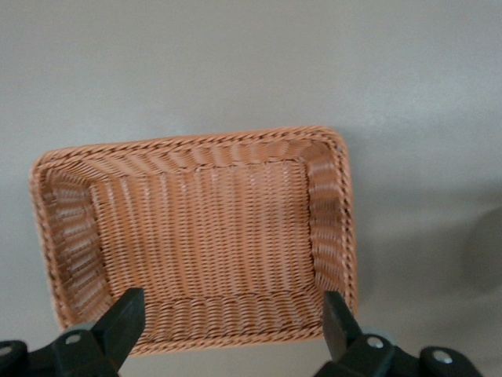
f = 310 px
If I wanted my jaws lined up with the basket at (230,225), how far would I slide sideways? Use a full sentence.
The side-to-side move that centers the gripper on the basket at (230,225) is 1.9 cm to the left.
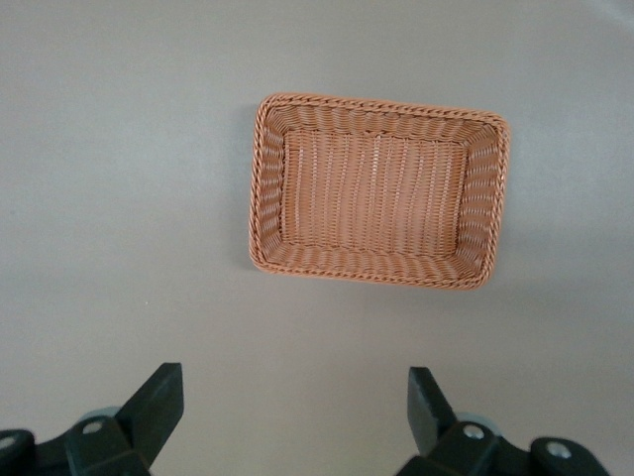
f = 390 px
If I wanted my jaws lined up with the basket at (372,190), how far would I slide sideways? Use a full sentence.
The side-to-side move that centers the gripper on the basket at (372,190) is 8.9 cm to the right.
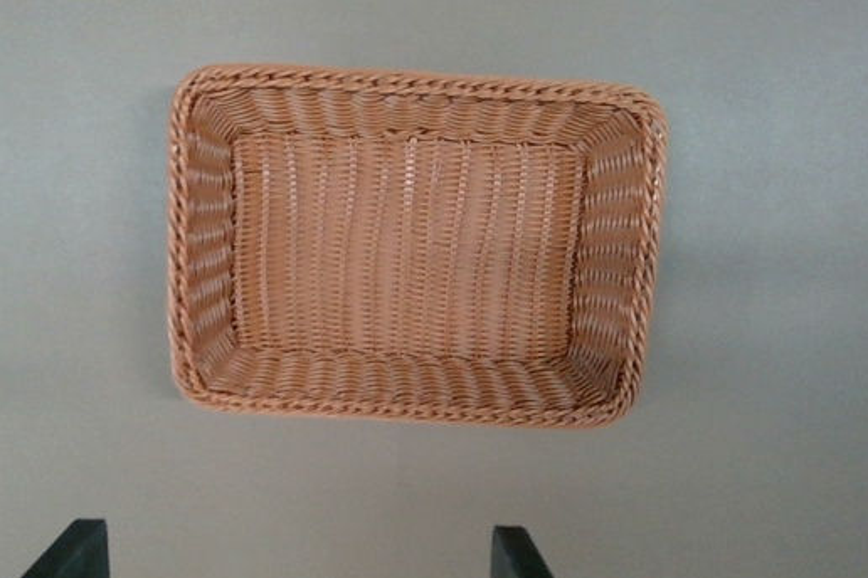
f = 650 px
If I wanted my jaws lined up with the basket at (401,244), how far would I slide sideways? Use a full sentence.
The side-to-side move that centers the gripper on the basket at (401,244) is 5.7 cm to the right.
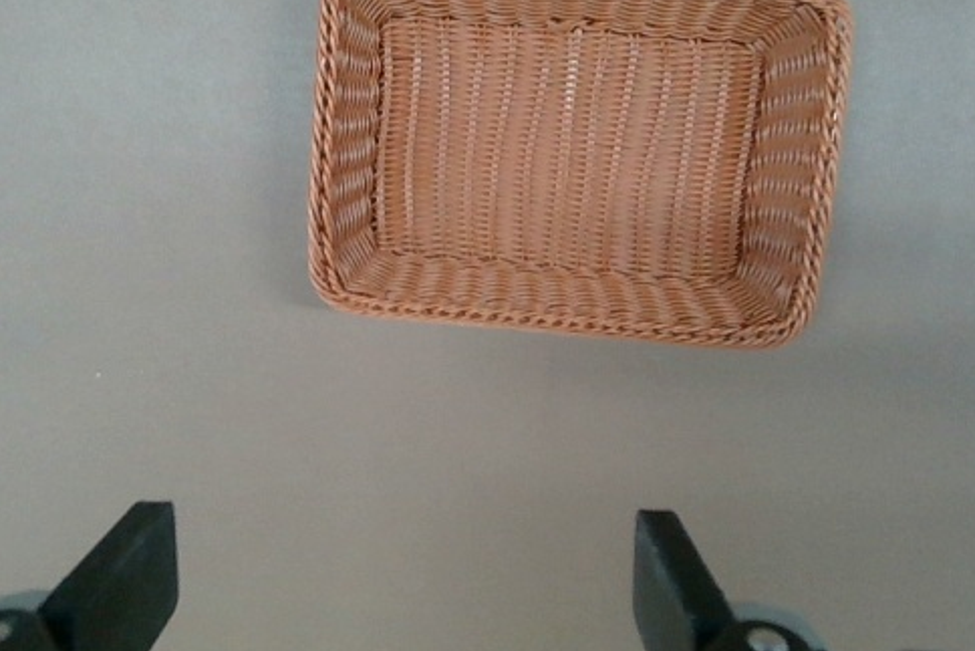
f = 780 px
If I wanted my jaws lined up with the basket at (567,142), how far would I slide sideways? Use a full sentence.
The side-to-side move that centers the gripper on the basket at (567,142) is 9.1 cm to the right.
